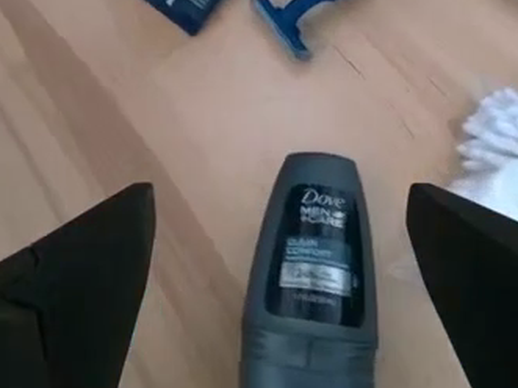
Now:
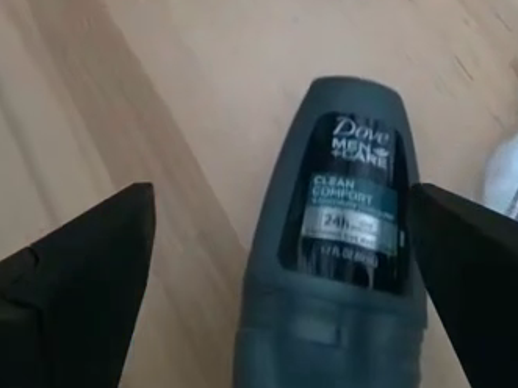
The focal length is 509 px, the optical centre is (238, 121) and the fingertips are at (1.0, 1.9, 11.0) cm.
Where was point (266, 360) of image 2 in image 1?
[260, 382]
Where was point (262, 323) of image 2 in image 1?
[255, 355]
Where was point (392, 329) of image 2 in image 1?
[351, 353]
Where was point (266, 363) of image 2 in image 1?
[260, 384]
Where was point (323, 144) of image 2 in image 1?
[294, 212]
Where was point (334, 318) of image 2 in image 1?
[306, 347]
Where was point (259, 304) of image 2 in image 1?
[252, 340]
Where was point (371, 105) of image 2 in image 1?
[331, 175]
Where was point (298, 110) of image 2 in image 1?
[275, 182]
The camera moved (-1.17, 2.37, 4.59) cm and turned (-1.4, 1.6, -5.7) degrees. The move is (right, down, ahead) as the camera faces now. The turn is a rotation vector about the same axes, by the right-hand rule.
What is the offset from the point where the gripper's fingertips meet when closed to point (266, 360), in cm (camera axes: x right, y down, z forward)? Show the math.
In image 1: (260, 382)
Lens distortion: small
With the camera's turn undone = (260, 382) rotated by (1.4, -1.6, 5.7) degrees = (221, 367)
Disparity in x = 221 - 266 = -45 px
Pixels from centre = 221 - 238 = -17 px
Depth = (focal length · move right - pixels from centre · move ahead) / disparity = (509 · (-1.17) - (-17) · 4.59) / (-45) = (-595.53 - (-78.03)) / (-45) = -517.5 / (-45) = 11.5 cm
Right of the camera = (x - centre x) · depth / focal length = (266 - 238) · 11.5 / 509 = 0.6 cm
Down from the camera = (y - centre y) · depth / focal length = (360 - 121) · 11.5 / 509 = 5.4 cm
Offset = (right, down, depth) - fingertips = (0.6, 5.4, 11.5) - (1.0, 1.9, 11.0) = (-0.4, 3.5, 0.5) cm
Between the fingers? no
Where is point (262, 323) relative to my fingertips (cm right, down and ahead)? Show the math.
In image 1: (255, 355)
Lens distortion: small
With the camera's turn undone = (255, 355) rotated by (1.4, -1.6, 5.7) degrees = (218, 340)
Disparity in x = 218 - 262 = -44 px
Pixels from centre = 218 - 238 = -20 px
Depth = (focal length · move right - pixels from centre · move ahead) / disparity = (509 · (-1.17) - (-20) · 4.59) / (-44) = (-595.53 - (-91.8)) / (-44) = -503.73 / (-44) = 11.4 cm
Right of the camera = (x - centre x) · depth / focal length = (262 - 238) · 11.4 / 509 = 0.5 cm
Down from the camera = (y - centre y) · depth / focal length = (323 - 121) · 11.4 / 509 = 4.5 cm
Offset = (right, down, depth) - fingertips = (0.5, 4.5, 11.4) - (1.0, 1.9, 11.0) = (-0.5, 2.6, 0.4) cm
Between the fingers? no
